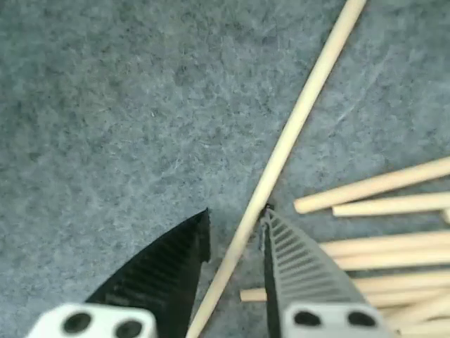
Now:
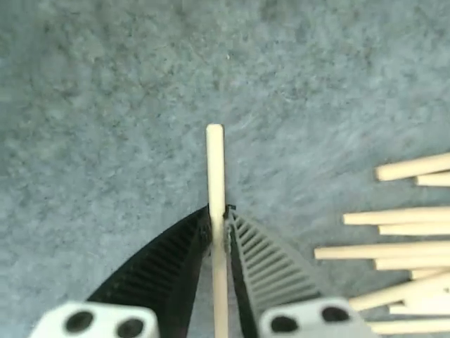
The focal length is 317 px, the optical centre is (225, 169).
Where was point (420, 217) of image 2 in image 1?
[348, 249]
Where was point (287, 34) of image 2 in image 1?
[197, 94]
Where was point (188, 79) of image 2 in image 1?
[123, 135]
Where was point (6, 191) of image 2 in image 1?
out of view
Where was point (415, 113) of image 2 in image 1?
[318, 150]
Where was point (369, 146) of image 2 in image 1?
[285, 182]
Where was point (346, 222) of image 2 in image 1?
hidden
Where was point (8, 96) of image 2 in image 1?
out of view
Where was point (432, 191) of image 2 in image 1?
[357, 222]
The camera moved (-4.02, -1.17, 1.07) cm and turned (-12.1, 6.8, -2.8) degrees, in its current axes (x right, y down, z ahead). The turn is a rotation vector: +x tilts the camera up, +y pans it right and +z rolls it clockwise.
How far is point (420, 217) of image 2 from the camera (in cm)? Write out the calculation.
Same point in image 1: (348, 249)
Lens distortion: small
With the camera's turn undone = (348, 249) rotated by (12.1, -6.8, 2.8) degrees = (301, 183)
Shift in x = 301 − 420 = -119 px
Pixels from centre = 301 − 225 = 76 px
Depth = (focal length × move right − pixels from centre × move ahead) / shift = (317 × (-4.02) − 76 × 1.07) / (-119) = (-1274.34 − 81.32) / (-119) = -1355.66 / (-119) = 11.4 cm
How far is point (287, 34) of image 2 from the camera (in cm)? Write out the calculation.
Same point in image 1: (197, 94)
Lens distortion: small
With the camera's turn undone = (197, 94) rotated by (12.1, -6.8, 2.8) degrees = (160, 14)
Shift in x = 160 − 287 = -127 px
Pixels from centre = 160 − 225 = -65 px
Depth = (focal length × move right − pixels from centre × move ahead) / shift = (317 × (-4.02) − (-65) × 1.07) / (-127) = (-1274.34 − (-69.55)) / (-127) = -1204.79 / (-127) = 9.5 cm
